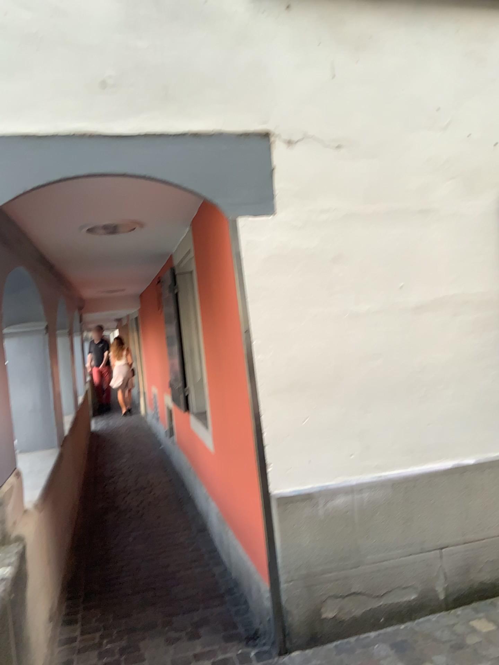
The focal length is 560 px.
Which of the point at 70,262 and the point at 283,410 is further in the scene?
the point at 70,262

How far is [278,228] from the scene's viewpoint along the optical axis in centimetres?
258

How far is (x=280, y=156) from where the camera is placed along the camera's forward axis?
102 inches

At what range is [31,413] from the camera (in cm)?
418

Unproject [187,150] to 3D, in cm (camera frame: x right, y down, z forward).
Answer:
(-29, -81, 250)

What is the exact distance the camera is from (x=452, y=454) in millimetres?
2748

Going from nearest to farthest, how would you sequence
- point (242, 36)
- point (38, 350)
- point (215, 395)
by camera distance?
point (242, 36)
point (215, 395)
point (38, 350)

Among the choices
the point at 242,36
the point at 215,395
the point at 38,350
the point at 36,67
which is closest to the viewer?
the point at 36,67

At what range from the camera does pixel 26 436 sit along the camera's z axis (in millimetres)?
4090

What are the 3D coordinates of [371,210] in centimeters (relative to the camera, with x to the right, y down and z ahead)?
(59, -58, 269)

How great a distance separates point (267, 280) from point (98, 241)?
5.86 feet

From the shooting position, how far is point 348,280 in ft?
8.70

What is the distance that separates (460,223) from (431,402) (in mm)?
909

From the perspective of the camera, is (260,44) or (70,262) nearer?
(260,44)

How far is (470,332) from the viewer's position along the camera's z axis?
2.80 meters

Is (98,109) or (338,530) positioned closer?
(98,109)

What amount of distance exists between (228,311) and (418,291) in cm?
94

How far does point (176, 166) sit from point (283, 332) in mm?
891

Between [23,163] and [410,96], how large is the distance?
6.03 feet

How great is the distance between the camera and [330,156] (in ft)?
8.66

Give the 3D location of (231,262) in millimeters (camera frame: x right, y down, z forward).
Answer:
(-88, -313, 2551)

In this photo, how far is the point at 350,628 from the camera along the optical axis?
8.40 ft

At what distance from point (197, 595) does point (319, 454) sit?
122 centimetres
